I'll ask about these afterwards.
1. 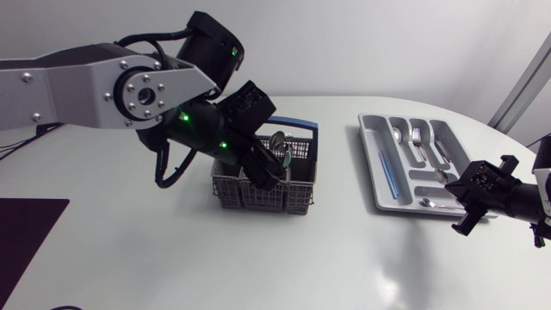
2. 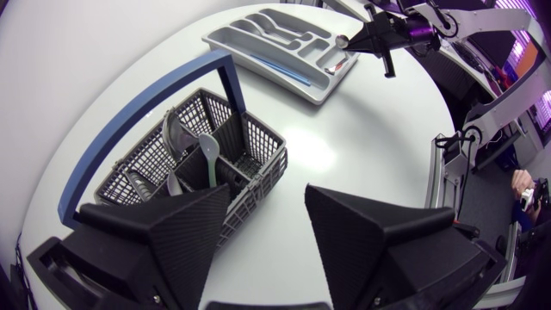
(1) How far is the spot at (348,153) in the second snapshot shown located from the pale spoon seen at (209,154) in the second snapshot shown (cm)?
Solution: 25.0 cm
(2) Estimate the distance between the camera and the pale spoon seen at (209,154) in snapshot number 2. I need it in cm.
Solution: 20.9 cm
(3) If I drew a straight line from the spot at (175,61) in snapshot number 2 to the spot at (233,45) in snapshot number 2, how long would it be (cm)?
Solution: 17.7 cm
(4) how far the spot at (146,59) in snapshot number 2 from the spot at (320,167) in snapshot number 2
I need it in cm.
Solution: 59.6 cm
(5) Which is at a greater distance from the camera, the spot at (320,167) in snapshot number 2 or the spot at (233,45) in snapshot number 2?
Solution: the spot at (233,45) in snapshot number 2
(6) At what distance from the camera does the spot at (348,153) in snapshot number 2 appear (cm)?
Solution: 34.0 cm
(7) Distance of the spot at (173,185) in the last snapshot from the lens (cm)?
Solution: 18.6 cm
